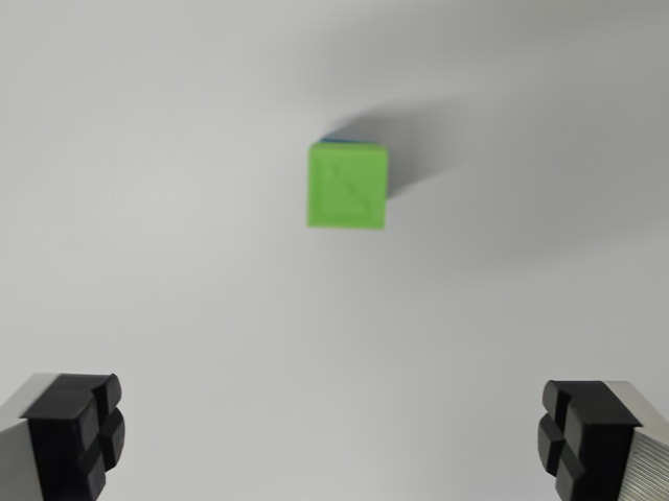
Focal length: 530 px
estimated 3D distance, point (579, 71) to point (348, 41): 7.5 inches.
viewer distance to point (529, 311): 19.5 inches.
Distance (point (237, 382), point (227, 98)): 10.5 inches.
point (579, 71) depth from viewpoint: 17.2 inches.
point (137, 296) to point (61, 130) straight line: 6.2 inches.
camera range to point (237, 382): 20.4 inches.
